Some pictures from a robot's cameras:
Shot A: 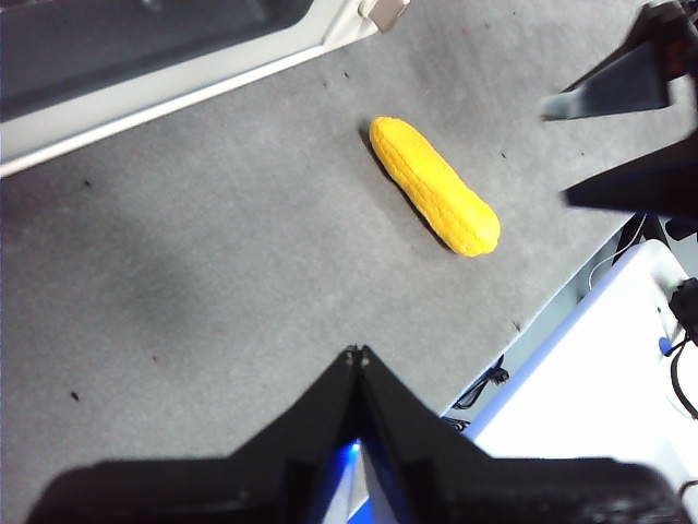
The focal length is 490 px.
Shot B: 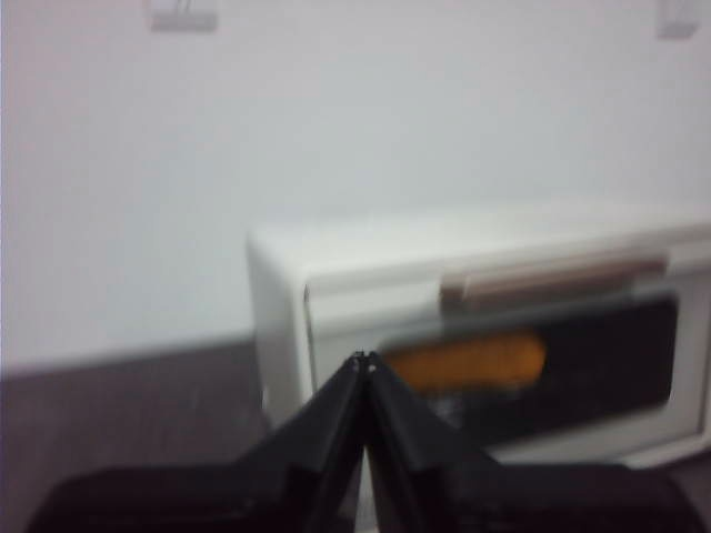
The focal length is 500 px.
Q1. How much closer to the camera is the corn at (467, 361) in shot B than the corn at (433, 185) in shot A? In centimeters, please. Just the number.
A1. 8

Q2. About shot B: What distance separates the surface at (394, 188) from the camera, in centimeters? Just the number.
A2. 76

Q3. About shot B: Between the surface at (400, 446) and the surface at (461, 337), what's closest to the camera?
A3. surface at (400, 446)

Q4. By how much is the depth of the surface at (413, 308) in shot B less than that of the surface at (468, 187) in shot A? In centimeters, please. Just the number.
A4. 16

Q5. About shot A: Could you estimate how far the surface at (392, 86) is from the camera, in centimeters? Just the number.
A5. 42

